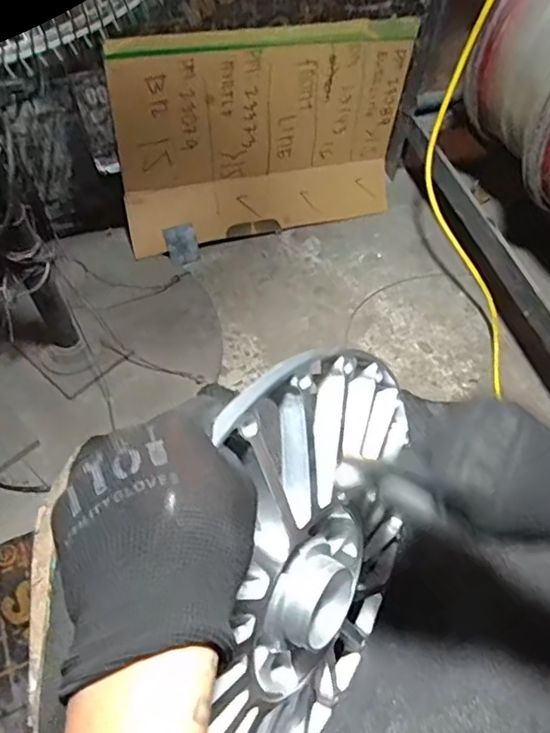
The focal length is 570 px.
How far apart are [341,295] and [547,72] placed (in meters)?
0.457

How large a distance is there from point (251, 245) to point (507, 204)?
523 millimetres

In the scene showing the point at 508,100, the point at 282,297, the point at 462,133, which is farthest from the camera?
the point at 462,133

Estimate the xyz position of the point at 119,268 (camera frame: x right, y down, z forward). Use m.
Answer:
(-0.289, -0.182, 1.057)

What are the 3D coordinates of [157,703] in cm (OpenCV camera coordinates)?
(-4.2, 12.0, 20.2)

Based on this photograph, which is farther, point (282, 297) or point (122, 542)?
point (282, 297)

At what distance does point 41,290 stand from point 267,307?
0.397m

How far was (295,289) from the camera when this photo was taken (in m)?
1.043

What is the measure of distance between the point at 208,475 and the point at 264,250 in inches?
34.36

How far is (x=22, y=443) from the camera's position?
0.832 m

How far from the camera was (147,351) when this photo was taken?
921 millimetres

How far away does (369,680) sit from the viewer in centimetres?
53.5

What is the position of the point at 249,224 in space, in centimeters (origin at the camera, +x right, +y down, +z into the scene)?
(-4.9, -27.5, 109.6)

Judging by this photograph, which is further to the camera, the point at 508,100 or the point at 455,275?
the point at 455,275

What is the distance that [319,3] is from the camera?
871 mm

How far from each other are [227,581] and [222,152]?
906mm

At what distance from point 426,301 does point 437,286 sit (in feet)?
0.148

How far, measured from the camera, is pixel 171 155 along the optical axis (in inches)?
38.90

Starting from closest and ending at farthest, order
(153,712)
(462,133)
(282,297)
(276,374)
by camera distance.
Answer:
(153,712), (276,374), (282,297), (462,133)

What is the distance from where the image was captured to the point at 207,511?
248 mm

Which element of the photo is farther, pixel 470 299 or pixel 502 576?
pixel 470 299

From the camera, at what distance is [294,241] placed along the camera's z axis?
1117 millimetres

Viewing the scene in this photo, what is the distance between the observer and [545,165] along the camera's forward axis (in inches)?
32.24
